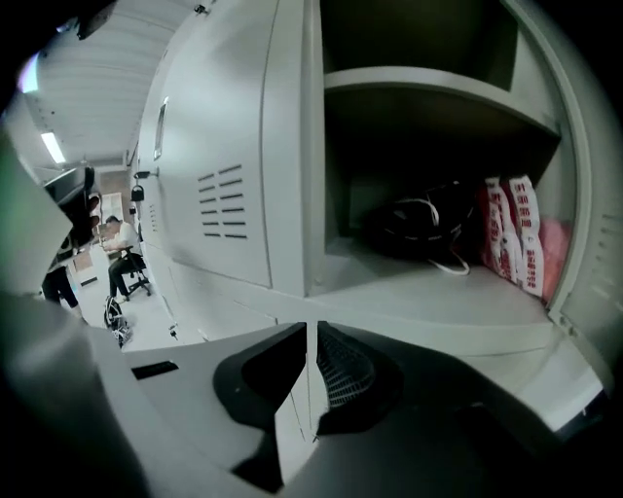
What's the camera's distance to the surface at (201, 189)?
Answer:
That's 12.5 cm.
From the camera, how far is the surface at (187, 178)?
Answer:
Maybe 13.1 cm.
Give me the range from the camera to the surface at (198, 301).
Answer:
20.8 cm, roughly.
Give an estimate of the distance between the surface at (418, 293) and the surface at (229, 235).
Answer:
roughly 18.6 cm
